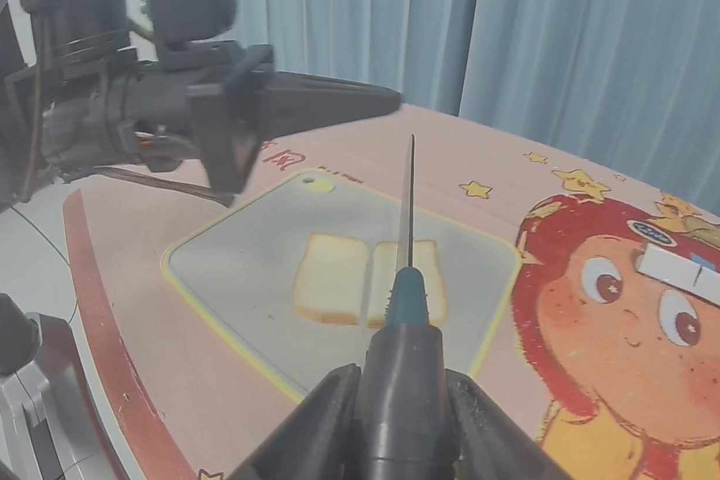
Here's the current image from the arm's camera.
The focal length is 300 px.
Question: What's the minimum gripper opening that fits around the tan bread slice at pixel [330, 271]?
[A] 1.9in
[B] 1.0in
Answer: A

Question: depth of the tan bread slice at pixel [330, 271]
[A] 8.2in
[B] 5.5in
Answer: A

